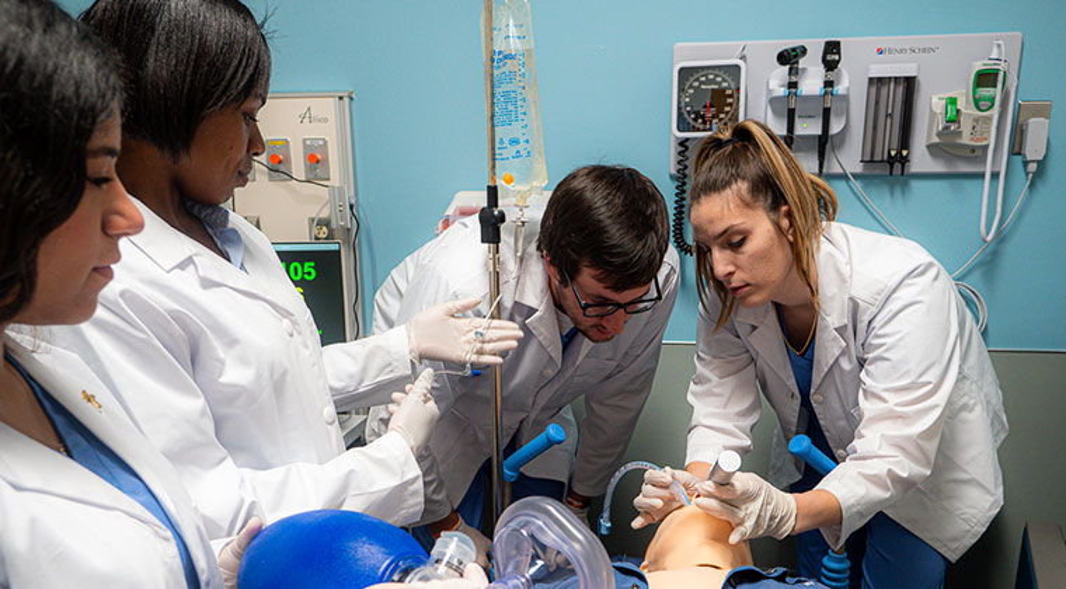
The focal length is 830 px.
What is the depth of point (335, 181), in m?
1.953
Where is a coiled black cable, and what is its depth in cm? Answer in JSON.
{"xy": [680, 198], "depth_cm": 180.9}
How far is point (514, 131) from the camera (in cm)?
132.2
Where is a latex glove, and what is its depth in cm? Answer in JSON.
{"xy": [459, 335], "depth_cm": 129.9}
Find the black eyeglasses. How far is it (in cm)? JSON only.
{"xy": [617, 306], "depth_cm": 133.2}
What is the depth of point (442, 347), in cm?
129.1
